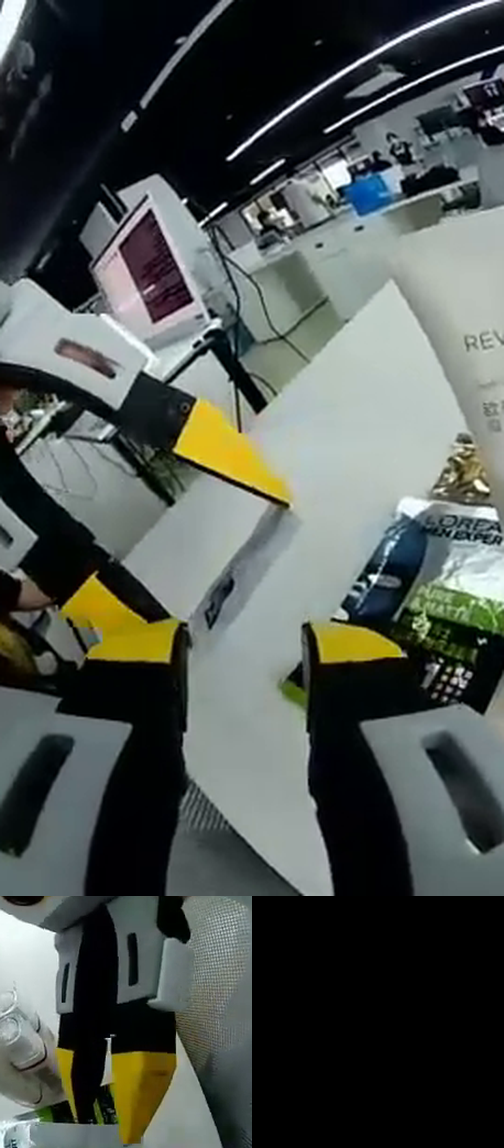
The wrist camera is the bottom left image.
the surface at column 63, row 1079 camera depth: 137 mm
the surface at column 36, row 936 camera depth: 426 mm
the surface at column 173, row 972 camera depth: 94 mm
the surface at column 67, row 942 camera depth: 146 mm
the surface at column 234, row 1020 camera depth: 243 mm
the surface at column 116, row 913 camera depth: 112 mm
